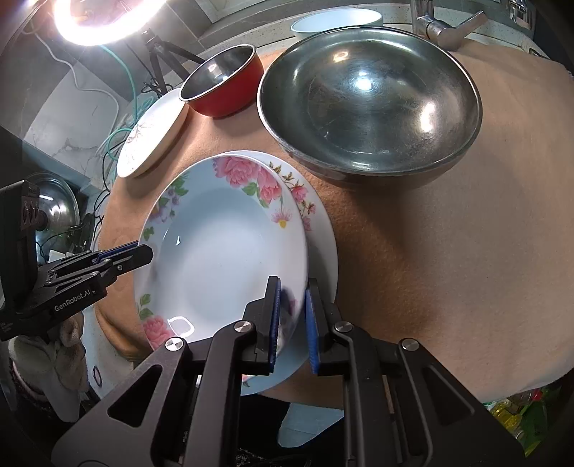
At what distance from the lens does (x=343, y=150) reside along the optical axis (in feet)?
0.44

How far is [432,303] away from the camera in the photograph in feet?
0.39

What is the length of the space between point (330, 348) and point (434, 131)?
13.9 centimetres

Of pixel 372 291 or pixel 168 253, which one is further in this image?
pixel 168 253

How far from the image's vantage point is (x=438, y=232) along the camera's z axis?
131 millimetres

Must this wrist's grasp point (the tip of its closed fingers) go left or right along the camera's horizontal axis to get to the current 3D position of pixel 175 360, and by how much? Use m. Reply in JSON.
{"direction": "left", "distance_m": 0.038}

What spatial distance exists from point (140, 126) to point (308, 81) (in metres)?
0.37

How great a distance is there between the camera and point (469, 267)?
116 mm

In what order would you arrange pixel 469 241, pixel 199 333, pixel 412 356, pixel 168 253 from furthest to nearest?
pixel 168 253 → pixel 199 333 → pixel 469 241 → pixel 412 356

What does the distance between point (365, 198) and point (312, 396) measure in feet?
0.51

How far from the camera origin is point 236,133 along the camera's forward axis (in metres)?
0.23

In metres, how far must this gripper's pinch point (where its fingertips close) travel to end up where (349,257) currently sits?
0.05

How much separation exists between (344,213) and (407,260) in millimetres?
58

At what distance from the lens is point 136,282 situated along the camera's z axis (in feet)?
0.56

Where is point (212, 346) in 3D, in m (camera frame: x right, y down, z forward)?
(-0.026, 0.040, 0.064)

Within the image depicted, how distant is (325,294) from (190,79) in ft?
1.01

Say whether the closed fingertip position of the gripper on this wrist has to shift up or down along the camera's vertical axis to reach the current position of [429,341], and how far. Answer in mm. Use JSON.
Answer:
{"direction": "down", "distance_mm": 41}

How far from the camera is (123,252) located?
153 millimetres

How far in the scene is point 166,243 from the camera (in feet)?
0.63

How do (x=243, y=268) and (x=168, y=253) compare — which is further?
(x=168, y=253)

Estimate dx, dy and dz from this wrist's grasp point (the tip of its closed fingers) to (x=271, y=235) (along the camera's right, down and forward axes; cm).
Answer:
(-1.3, -3.1, 2.2)

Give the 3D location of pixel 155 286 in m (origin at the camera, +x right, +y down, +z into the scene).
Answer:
(-0.127, 0.056, 0.178)

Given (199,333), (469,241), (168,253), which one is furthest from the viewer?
(168,253)

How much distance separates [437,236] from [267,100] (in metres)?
0.15

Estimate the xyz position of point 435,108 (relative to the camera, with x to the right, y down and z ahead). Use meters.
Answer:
(0.100, -0.081, 0.110)

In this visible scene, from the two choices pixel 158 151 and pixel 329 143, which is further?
pixel 158 151

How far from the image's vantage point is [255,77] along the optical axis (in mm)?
207
